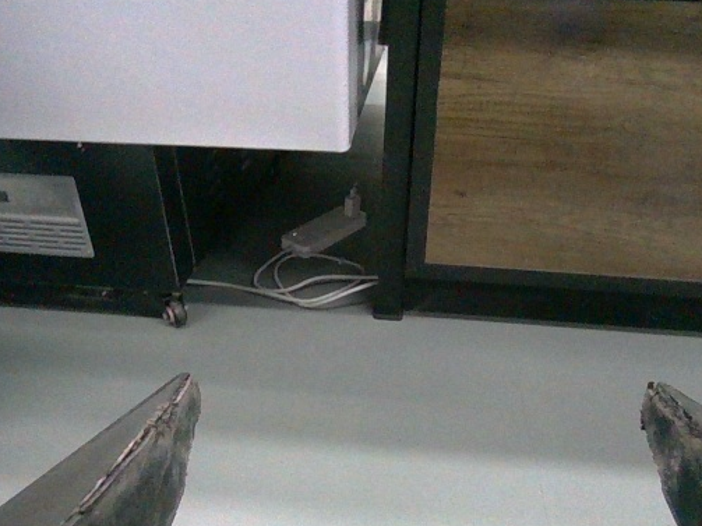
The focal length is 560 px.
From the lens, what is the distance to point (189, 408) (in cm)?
9.7

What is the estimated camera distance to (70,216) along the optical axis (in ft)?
3.114

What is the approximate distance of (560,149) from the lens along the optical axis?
831mm

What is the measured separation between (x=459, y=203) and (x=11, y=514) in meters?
0.864

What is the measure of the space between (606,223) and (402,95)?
38.8 cm

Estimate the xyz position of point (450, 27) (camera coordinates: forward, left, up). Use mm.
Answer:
(770, -137, 325)

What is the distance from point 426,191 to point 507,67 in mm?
216

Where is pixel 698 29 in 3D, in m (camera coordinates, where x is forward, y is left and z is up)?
(0.724, -0.460, 0.309)

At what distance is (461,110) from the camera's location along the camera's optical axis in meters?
0.821

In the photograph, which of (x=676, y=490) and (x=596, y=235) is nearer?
(x=676, y=490)

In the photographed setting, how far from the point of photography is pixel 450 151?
2.796ft

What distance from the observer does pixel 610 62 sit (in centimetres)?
75.9

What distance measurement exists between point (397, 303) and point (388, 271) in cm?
6.5

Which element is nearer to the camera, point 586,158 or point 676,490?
point 676,490

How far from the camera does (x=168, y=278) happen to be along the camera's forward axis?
0.986m

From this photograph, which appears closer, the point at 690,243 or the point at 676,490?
the point at 676,490

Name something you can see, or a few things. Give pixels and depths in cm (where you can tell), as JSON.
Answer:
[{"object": "caster", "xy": [173, 310], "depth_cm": 97.0}, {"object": "white cabinet", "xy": [136, 36]}, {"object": "grey floor", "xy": [413, 401]}, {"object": "power strip", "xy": [323, 232]}]

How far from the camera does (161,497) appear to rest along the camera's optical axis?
0.085 metres
